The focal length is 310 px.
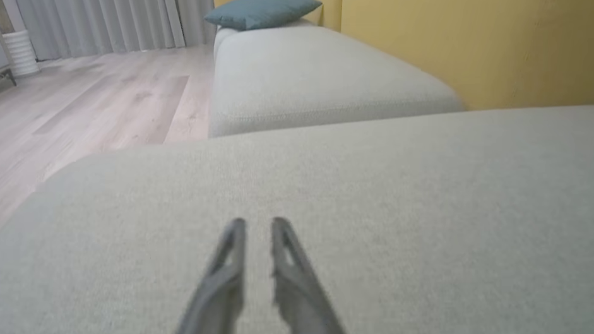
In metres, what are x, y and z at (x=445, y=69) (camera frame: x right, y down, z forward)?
(0.365, -0.238, 0.836)

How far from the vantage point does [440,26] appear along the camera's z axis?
85.8 cm

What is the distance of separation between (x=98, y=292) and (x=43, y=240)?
113mm

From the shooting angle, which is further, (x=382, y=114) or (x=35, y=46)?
(x=35, y=46)

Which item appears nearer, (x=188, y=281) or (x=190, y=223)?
(x=188, y=281)

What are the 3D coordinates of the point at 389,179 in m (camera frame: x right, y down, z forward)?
(0.093, 0.014, 0.329)

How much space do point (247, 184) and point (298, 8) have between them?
1594mm

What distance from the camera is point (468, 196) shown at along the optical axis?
305 mm

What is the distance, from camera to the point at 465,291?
0.218 metres

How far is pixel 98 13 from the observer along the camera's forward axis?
3.129m

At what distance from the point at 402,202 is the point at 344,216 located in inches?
2.29

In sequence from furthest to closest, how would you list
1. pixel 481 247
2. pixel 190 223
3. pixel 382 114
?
pixel 382 114, pixel 190 223, pixel 481 247

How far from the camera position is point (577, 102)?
686 millimetres

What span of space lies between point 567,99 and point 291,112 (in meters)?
0.552

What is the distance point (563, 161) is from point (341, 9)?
4.691 ft

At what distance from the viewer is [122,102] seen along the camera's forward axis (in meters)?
1.784

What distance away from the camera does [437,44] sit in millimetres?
865

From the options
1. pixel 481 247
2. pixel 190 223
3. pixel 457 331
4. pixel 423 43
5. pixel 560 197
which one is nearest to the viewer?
pixel 457 331

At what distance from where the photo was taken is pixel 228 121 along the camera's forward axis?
0.643 m

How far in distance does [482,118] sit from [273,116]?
1.158ft

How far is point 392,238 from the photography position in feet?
0.846

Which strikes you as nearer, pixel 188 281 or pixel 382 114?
pixel 188 281

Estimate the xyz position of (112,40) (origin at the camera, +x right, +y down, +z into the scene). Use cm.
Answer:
(-201.5, -139.5, 326.7)
